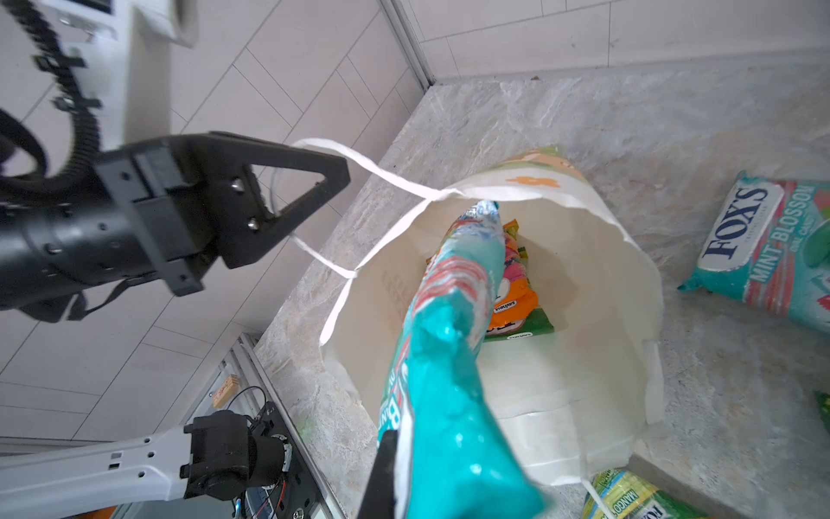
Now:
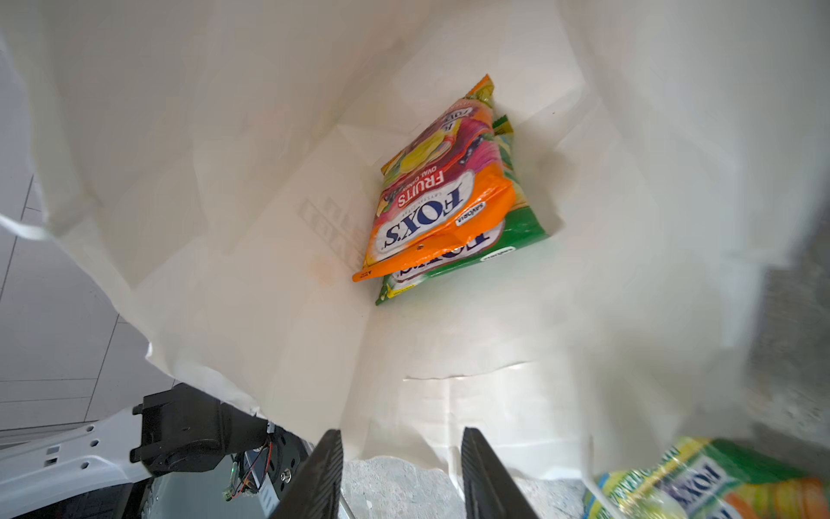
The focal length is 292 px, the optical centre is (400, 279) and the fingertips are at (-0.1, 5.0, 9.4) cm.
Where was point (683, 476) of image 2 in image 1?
[641, 513]
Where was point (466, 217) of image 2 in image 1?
[502, 308]
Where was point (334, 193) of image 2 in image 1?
[400, 271]
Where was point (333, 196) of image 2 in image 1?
[399, 273]
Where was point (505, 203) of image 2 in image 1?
[530, 305]
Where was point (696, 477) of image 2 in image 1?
[648, 513]
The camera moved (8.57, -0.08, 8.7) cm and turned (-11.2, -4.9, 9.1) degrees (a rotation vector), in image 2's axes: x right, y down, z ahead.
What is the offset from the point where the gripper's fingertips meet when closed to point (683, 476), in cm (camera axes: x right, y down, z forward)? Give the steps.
Same point in image 1: (641, 513)
Lens distortion: small, but non-square pixels can throw off triangulation
Depth by eye ≈ 14.3 cm
Right of the camera ≈ 14.0 cm
Down from the camera ≈ 9.0 cm
From the fingertips = (right, down, depth) - fingertips = (14.0, 9.0, 14.3) - (-0.1, 5.0, 9.4) = (14.1, 4.0, 4.9) cm
Would closing now pinch that exact spot? no
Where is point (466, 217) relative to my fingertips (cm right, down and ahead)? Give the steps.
Same point in image 1: (502, 308)
Lens distortion: small
Corrected for the turn = (502, 308) rotated by (11.2, 4.9, -9.1) degrees = (530, 232)
Disparity in x = 530 - 466 = 64 px
Pixels from centre = 530 - 400 = 130 px
Depth = (focal length · move right - pixels from centre · move ahead) / disparity = (292 · 8.57 - 130 · 8.7) / 64 = (2502.44 - 1131) / 64 = 1371.44 / 64 = 21.4 cm
Right of the camera ≈ 4.9 cm
Down from the camera ≈ -4.2 cm
From the fingertips = (right, down, depth) - fingertips = (4.9, -4.2, 21.4) - (-0.1, 5.0, 9.4) = (5.0, -9.2, 12.0) cm
Would closing now pinch that exact spot? no
